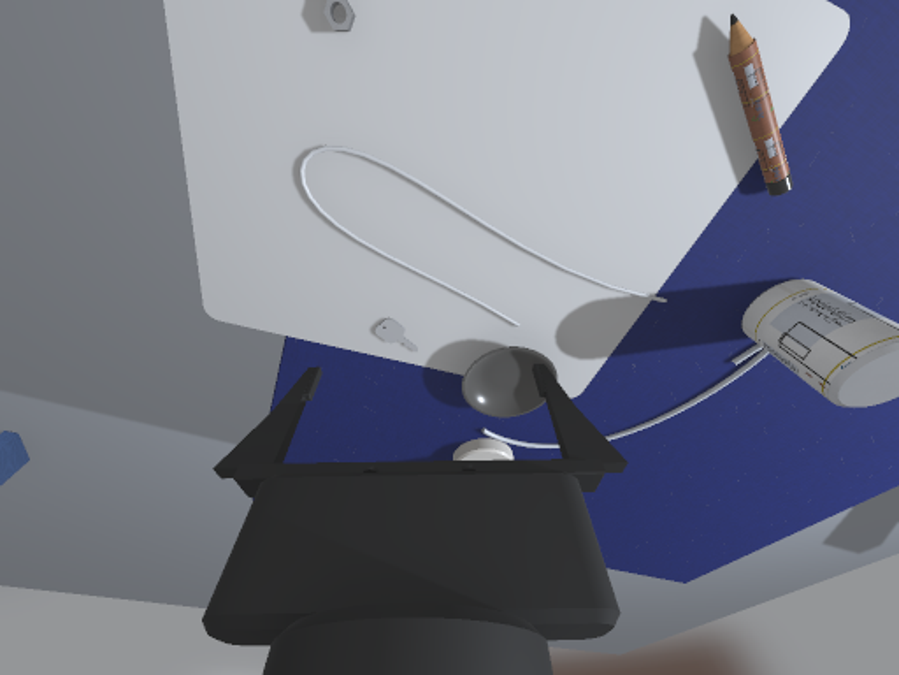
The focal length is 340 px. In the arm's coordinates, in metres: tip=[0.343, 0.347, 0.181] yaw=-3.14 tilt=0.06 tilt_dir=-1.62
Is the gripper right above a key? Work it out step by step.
Key: at (394, 333)
Spot straight below the gripper: (434, 242)
Gap right in the picture: about -0.047 m
Gap up in the picture: about -0.099 m
Picture right, in the arm's axes = (cos(yaw), sin(yaw)) = (cos(-3.14), sin(-3.14)) = (-1.000, -0.002)
Picture up, in the arm's axes = (-sin(yaw), cos(yaw)) = (0.002, -1.000)
Move = gap right * picture right + gap up * picture up = -0.047 * (-1.000, -0.002) + (-0.099) * (0.002, -1.000) = (0.047, 0.099) m
New position = tip + move = (0.343, 0.347) + (0.047, 0.099) = (0.390, 0.446) m
Distance to move = sqrt(0.047^2 + 0.099^2) = 0.110 m
Lined up (within 0.02 m)? 0.110 >= 0.02, so no
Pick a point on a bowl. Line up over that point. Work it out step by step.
Bowl: at (504, 382)
Spot straight below the gripper: (434, 242)
Gap right in the picture: about 0.081 m
Gap up in the picture: about -0.174 m
Picture right, in the arm's axes = (cos(yaw), sin(yaw)) = (cos(-3.14), sin(-3.14)) = (-1.000, -0.002)
Picture up, in the arm's axes = (-sin(yaw), cos(yaw)) = (0.002, -1.000)
Move = gap right * picture right + gap up * picture up = 0.081 * (-1.000, -0.002) + (-0.174) * (0.002, -1.000) = (-0.081, 0.174) m
New position = tip + move = (0.343, 0.347) + (-0.081, 0.174) = (0.262, 0.521) m
Distance to move = sqrt((-0.081)^2 + 0.174^2) = 0.192 m
Lined up to begin with (within 0.02 m)? 0.192 >= 0.02, so no
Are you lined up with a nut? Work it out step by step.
Nut: at (348, 14)
Spot straight below the gripper: (434, 242)
Gap right in the picture: about -0.050 m
Gap up in the picture: about 0.153 m
Picture right, in the arm's axes = (cos(yaw), sin(yaw)) = (cos(-3.14), sin(-3.14)) = (-1.000, -0.002)
Picture up, in the arm's axes = (-sin(yaw), cos(yaw)) = (0.002, -1.000)
Move = gap right * picture right + gap up * picture up = -0.050 * (-1.000, -0.002) + 0.153 * (0.002, -1.000) = (0.050, -0.153) m
New position = tip + move = (0.343, 0.347) + (0.050, -0.153) = (0.393, 0.194) m
Distance to move = sqrt(0.050^2 + (-0.153)^2) = 0.161 m
Lined up (within 0.02 m)? 0.161 >= 0.02, so no
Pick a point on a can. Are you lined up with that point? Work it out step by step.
Can: at (827, 341)
Spot straight below the gripper: (434, 242)
Gap right in the picture: about 0.332 m
Gap up in the picture: about -0.060 m
Picture right, in the arm's axes = (cos(yaw), sin(yaw)) = (cos(-3.14), sin(-3.14)) = (-1.000, -0.002)
Picture up, in the arm's axes = (-sin(yaw), cos(yaw)) = (0.002, -1.000)
Move = gap right * picture right + gap up * picture up = 0.332 * (-1.000, -0.002) + (-0.060) * (0.002, -1.000) = (-0.332, 0.059) m
New position = tip + move = (0.343, 0.347) + (-0.332, 0.059) = (0.011, 0.406) m
Distance to move = sqrt((-0.332)^2 + 0.059^2) = 0.337 m
Lined up (within 0.02 m)? 0.337 >= 0.02, so no
